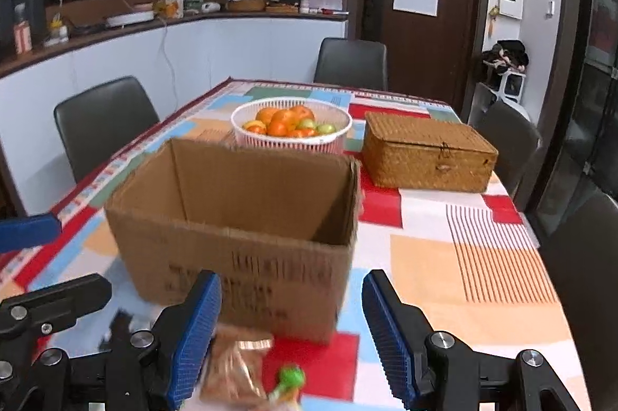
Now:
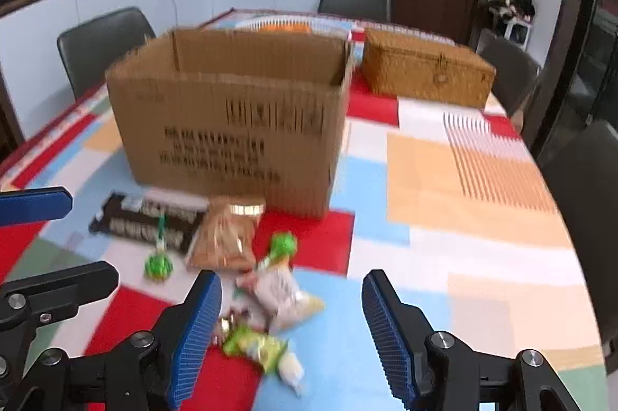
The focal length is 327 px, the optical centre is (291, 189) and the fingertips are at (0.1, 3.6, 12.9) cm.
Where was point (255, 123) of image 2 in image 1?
[262, 273]
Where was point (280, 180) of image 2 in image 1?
[287, 317]
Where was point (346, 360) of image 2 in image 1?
out of view
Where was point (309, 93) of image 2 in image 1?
[317, 253]
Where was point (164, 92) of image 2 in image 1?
[167, 236]
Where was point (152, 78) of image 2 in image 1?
[154, 222]
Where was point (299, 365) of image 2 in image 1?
out of view
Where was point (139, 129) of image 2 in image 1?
[142, 259]
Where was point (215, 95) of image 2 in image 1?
[221, 247]
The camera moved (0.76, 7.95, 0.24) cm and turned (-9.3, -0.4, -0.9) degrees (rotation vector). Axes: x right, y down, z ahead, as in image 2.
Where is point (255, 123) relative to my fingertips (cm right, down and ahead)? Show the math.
In image 1: (262, 273)
Lens distortion: small
Without the rotation = (262, 273) rotated by (9.3, 0.4, 0.9) degrees = (264, 218)
Shift in y = 218 - 123 = 95 px
Pixels from centre = 218 - 189 = 29 px
Depth = (focal length * move down - pixels from centre * move ahead) / shift = (327 * 7.95 - 29 * 0.24) / 95 = (2599.65 - 6.96) / 95 = 2592.69 / 95 = 27.3 cm
Right of the camera = (x - centre x) * depth / focal length = (255 - 291) * 27.3 / 327 = -3.0 cm
Down from the camera = (y - centre y) * depth / focal length = (123 - 189) * 27.3 / 327 = -5.5 cm
From the fingertips = (right, down, depth) - fingertips = (-3.0, -5.5, 27.3) - (0.1, 3.6, 12.9) = (-3.1, -9.1, 14.4) cm
Between the fingers? no
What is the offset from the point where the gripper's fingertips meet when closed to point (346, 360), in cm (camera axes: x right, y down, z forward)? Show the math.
In image 1: out of view, so can't triangulate
Estimated depth ≈ 22.5 cm
Right of the camera ≈ 4.2 cm
Down from the camera ≈ 13.2 cm
From the fingertips = (right, down, depth) - fingertips = (4.2, 13.2, 22.5) - (0.1, 3.6, 12.9) = (4.1, 9.6, 9.6) cm
Between the fingers? no
